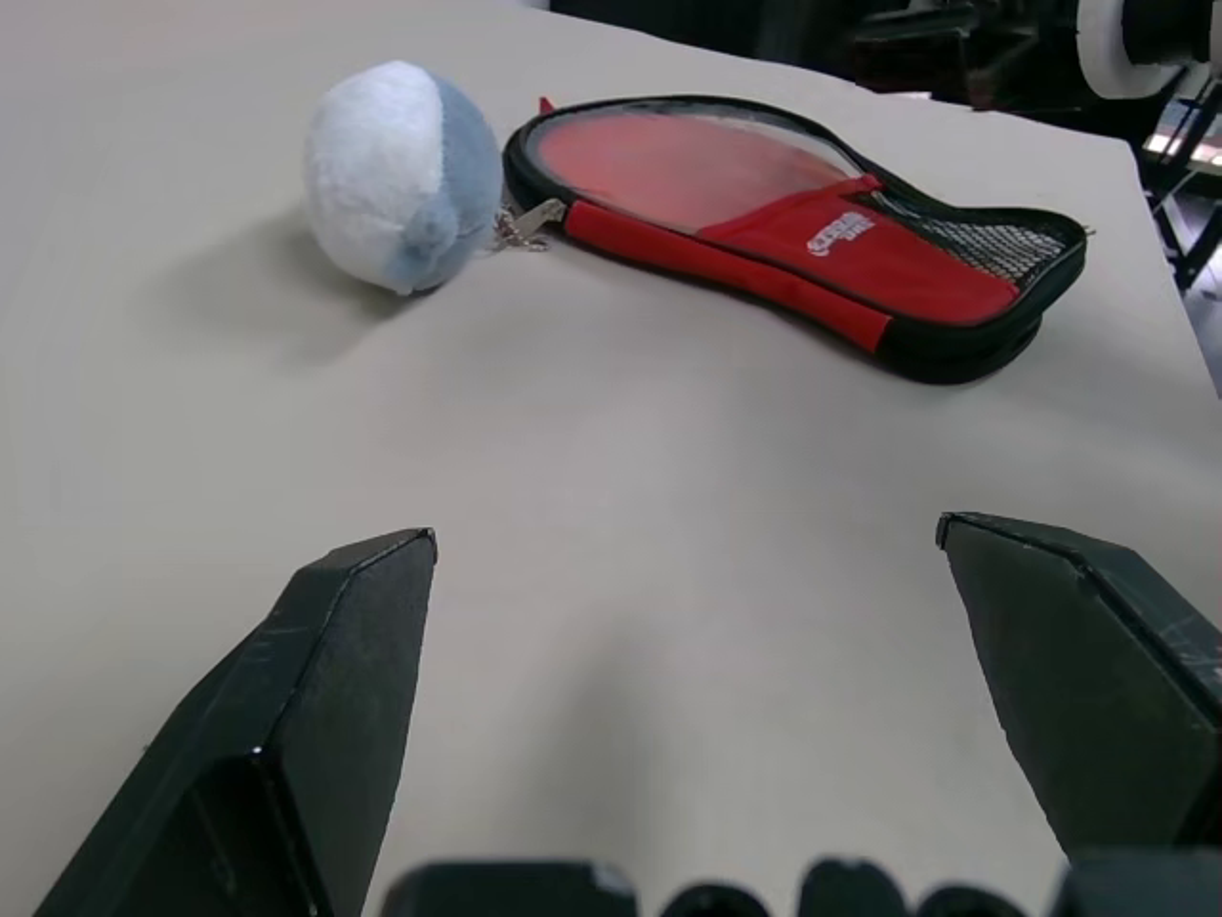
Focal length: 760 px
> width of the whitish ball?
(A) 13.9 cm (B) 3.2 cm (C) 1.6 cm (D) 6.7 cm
D
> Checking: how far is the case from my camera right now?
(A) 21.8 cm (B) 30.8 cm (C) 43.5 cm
B
